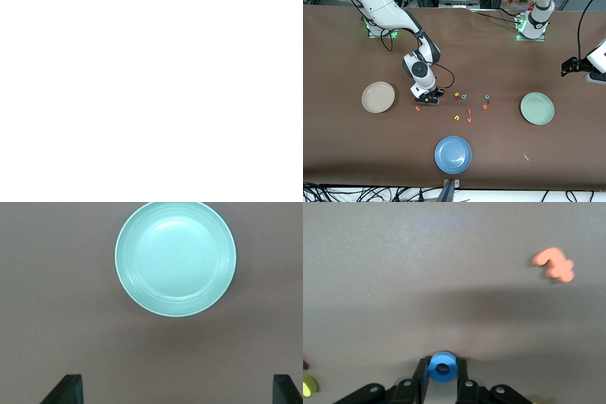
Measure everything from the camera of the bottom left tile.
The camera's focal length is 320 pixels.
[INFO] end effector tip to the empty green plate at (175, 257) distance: 39.2 cm.
